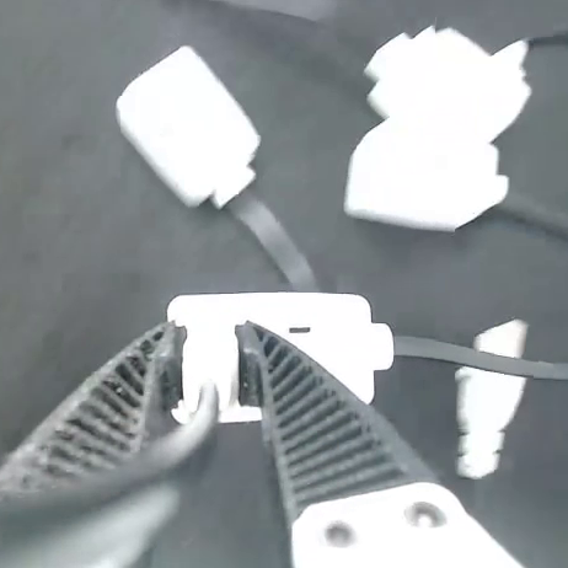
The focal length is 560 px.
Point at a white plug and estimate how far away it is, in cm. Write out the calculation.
Pixel: (182, 119)
Edge pixels: (142, 72), (241, 190)
Size in pixels = √((241 - 142)² + (190 - 72)²) = 154 px
Actual size ≈ 5.9 cm
Distance from the camera = focal length × actual size / size in pixels = 560 × 5.9 / 154 = 21.5 cm
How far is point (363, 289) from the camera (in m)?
0.222
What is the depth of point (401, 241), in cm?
22.9
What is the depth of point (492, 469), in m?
0.206
